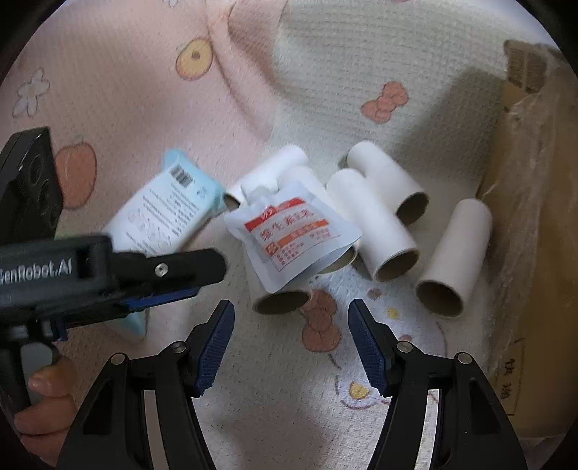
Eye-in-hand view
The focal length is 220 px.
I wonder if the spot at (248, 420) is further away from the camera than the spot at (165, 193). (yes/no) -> No
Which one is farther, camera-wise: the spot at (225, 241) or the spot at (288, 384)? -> The spot at (225, 241)
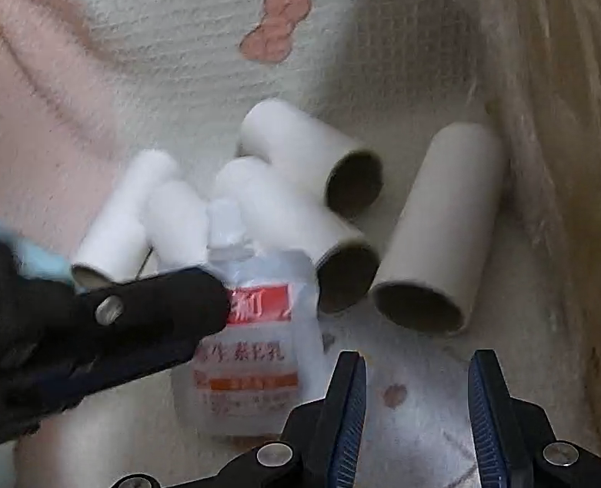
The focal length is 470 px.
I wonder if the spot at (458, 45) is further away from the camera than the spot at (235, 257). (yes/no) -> Yes
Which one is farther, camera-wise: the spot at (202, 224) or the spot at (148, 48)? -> The spot at (148, 48)
